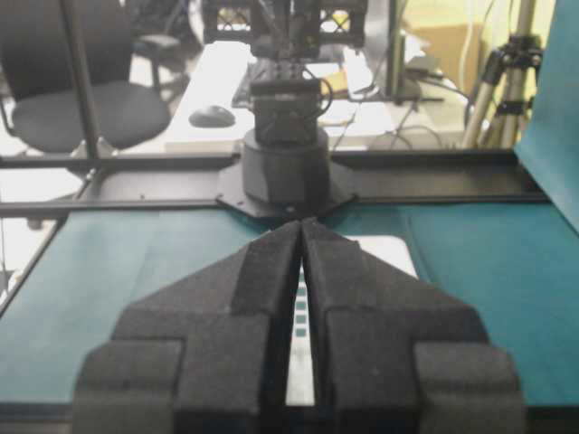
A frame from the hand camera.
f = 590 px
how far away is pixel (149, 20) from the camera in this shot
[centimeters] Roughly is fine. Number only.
323
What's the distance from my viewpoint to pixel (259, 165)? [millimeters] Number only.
731
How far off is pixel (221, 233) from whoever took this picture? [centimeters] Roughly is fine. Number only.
73
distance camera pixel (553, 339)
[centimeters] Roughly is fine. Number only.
56
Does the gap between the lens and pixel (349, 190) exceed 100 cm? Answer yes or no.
No.
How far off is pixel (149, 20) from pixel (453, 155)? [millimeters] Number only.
2728
